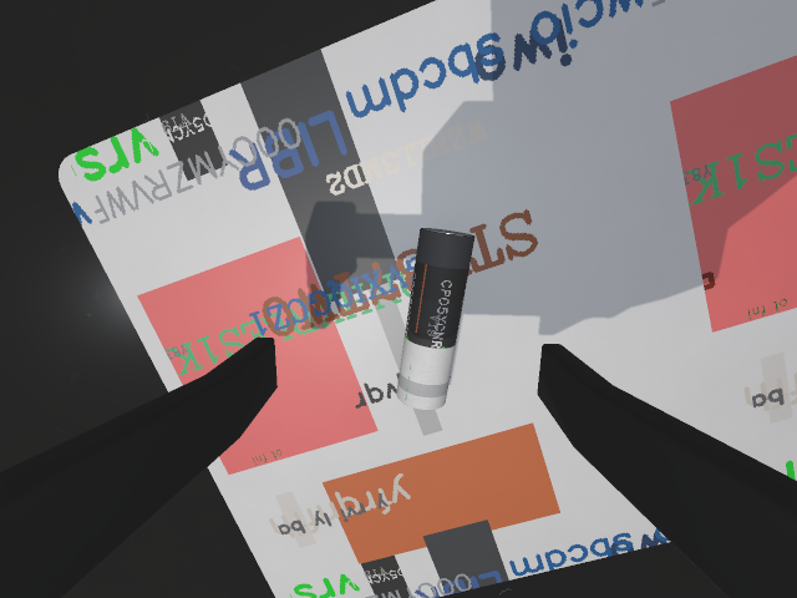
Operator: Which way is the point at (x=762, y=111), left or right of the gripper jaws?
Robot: Easy: right.
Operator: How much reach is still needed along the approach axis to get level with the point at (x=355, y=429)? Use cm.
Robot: About 4.1 centimeters, forward only.
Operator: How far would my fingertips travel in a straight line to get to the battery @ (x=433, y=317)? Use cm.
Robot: Something like 2.5 centimeters.
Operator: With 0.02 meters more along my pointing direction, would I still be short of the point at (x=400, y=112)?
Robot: Yep
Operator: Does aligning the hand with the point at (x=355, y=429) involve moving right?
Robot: Nope
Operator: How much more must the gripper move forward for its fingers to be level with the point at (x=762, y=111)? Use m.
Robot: Estimated 0.038 meters.
